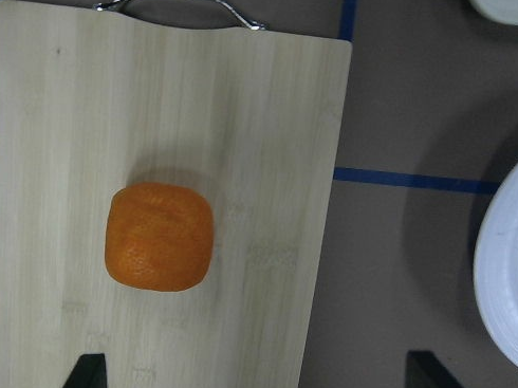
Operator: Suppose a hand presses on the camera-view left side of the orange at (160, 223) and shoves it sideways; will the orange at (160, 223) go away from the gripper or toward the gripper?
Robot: Toward the gripper
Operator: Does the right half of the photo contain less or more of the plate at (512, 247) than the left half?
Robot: More
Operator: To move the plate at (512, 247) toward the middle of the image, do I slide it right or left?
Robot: Left
